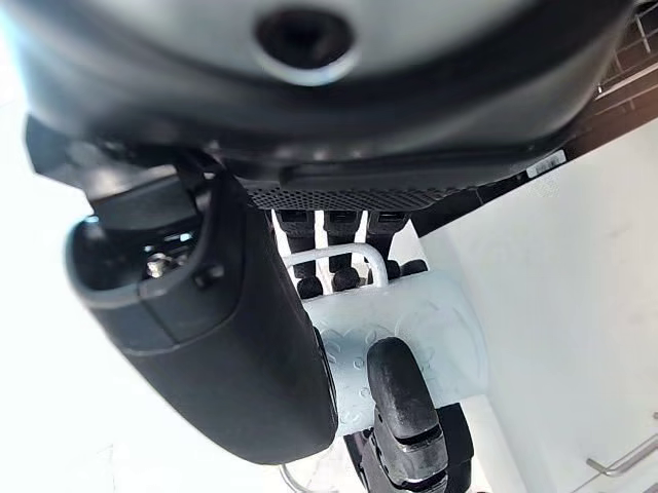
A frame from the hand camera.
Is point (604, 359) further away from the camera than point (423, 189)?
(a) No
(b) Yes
b
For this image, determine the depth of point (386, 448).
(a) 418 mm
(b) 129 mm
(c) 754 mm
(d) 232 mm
b
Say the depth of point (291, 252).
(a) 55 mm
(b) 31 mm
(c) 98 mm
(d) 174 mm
d
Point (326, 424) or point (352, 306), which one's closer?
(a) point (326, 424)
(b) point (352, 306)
a
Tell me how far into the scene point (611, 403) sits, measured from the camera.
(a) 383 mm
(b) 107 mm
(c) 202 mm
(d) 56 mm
a
